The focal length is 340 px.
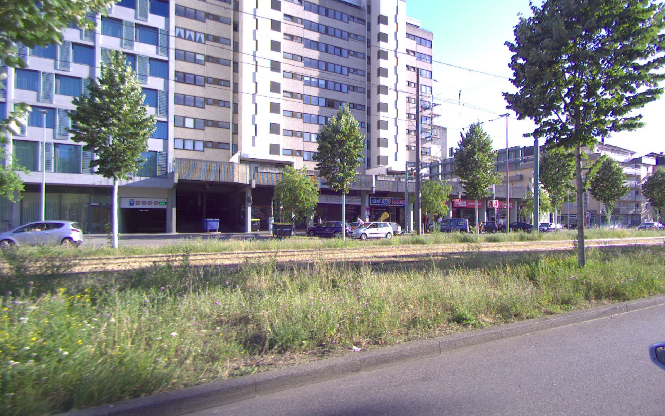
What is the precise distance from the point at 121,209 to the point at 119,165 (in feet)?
90.4

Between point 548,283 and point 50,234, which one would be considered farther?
point 50,234

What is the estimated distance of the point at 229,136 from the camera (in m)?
46.5

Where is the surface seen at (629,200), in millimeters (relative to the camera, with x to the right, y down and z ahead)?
(65464, -2130, 75693)

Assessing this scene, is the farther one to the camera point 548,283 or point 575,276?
point 575,276

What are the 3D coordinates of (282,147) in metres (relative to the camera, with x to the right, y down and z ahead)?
(-7.68, -8.90, 50.31)

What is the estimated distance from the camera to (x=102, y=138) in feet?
40.5

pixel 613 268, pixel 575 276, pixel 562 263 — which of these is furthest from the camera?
pixel 562 263

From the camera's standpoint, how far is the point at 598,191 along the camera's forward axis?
3239 cm

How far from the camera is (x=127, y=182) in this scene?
3079 centimetres

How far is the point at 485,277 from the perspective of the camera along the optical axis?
7.53m

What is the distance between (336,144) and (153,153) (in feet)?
75.4

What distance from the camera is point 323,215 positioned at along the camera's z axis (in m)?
46.6

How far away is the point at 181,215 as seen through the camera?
46.4 meters

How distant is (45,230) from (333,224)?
21.0 metres

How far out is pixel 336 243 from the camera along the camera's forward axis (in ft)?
51.3

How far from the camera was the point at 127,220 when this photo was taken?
43107mm

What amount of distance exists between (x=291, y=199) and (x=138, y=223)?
30.2m

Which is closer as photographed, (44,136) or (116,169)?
(116,169)

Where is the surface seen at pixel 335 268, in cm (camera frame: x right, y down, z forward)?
(0, 123, 757)

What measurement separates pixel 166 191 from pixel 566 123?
112ft

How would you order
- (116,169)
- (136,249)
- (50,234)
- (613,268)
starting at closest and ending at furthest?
1. (613,268)
2. (136,249)
3. (116,169)
4. (50,234)

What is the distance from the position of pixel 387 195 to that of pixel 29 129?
36221mm
